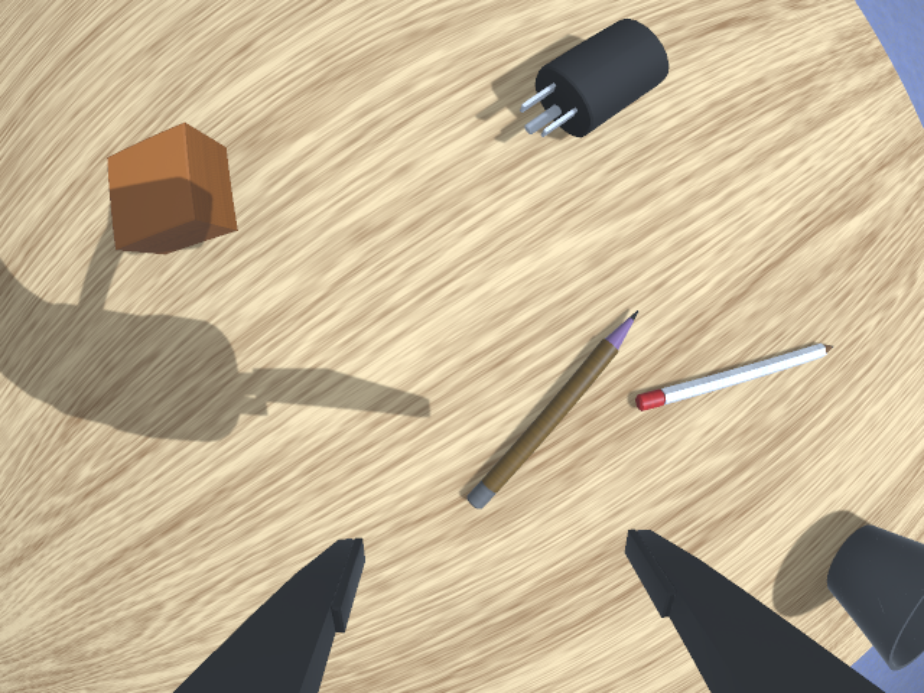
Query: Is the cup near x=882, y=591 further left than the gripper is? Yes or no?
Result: no
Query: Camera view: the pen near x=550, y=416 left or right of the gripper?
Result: right
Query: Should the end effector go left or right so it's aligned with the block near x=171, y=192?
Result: left
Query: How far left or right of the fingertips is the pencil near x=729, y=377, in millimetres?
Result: 117 millimetres to the right
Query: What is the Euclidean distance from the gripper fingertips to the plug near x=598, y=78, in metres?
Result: 0.159 metres
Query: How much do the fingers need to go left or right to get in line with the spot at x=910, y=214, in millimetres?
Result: 278 millimetres to the right
